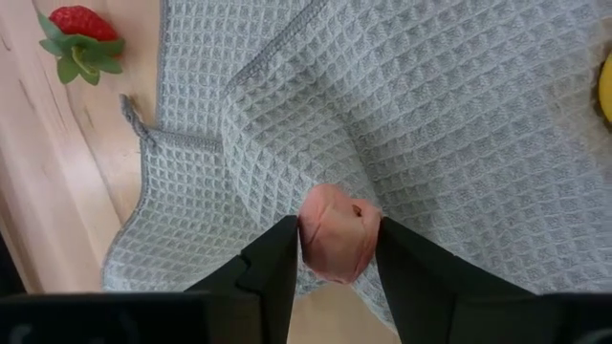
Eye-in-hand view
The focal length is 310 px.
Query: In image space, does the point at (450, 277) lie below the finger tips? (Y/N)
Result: Y.
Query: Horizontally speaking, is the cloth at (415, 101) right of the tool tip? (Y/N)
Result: Y
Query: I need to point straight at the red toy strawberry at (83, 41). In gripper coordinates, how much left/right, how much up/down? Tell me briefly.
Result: You'd move 13.2 cm left and 6.7 cm up.
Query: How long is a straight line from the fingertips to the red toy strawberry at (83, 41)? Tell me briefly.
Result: 16.9 cm.
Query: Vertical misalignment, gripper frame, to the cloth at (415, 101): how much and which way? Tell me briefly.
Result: A correction of 4.1 cm up.
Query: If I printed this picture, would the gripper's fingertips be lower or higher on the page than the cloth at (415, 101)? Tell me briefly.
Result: The gripper's fingertips are lower in the picture.
